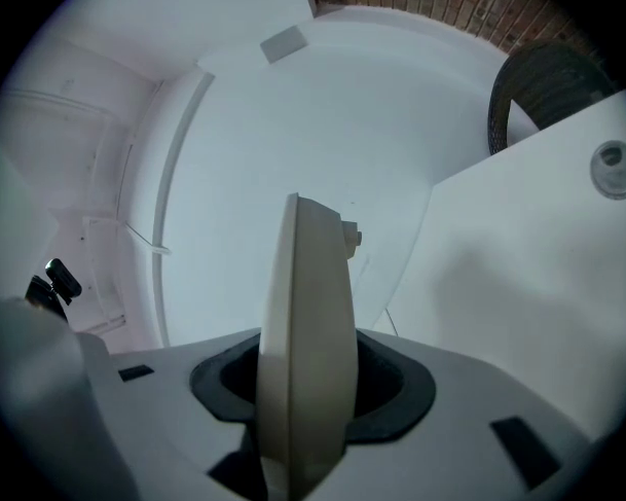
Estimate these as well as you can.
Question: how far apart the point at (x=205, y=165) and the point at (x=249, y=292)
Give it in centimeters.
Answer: roughly 71.9cm

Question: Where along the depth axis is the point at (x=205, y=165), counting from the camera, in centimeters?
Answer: roughly 67.7cm

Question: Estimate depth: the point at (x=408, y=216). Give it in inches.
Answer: roughly 19.0in

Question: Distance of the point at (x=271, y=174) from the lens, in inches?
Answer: roughly 23.3in

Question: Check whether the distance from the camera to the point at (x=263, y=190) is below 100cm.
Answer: yes

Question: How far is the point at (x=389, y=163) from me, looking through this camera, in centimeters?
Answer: roughly 47.8cm

